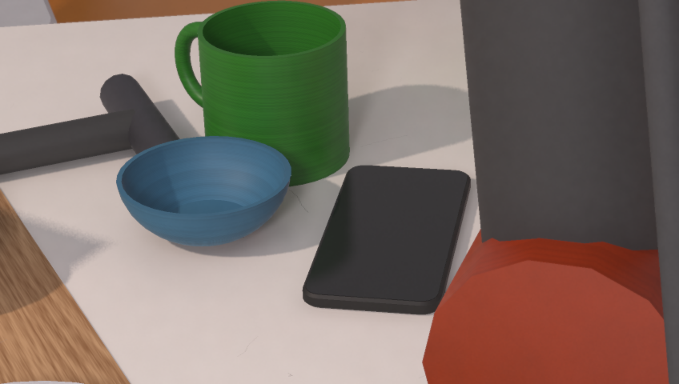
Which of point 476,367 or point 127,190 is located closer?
point 476,367

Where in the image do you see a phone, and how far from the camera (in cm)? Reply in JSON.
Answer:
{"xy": [389, 241], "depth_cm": 97.4}

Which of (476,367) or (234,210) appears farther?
(234,210)

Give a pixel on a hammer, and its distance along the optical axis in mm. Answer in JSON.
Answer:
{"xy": [92, 133], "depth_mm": 1076}

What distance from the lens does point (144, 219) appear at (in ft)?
3.176

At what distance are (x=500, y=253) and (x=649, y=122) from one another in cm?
13.8

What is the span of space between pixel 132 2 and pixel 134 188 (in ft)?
7.227

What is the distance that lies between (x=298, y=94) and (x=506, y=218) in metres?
0.423

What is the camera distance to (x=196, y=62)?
4.000 feet

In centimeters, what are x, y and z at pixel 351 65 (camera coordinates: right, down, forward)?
(0.8, -8.7, 120.8)

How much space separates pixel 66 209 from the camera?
3.398ft

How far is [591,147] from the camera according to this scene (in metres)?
0.590

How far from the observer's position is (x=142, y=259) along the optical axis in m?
0.981

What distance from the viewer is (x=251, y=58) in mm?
1014

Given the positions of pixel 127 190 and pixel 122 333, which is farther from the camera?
pixel 127 190

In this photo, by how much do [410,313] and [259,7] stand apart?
0.850 ft

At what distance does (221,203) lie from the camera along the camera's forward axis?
3.371ft

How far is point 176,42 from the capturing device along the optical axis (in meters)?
1.103

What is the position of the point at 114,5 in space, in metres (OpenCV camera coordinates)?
(-0.402, -0.335, 3.164)
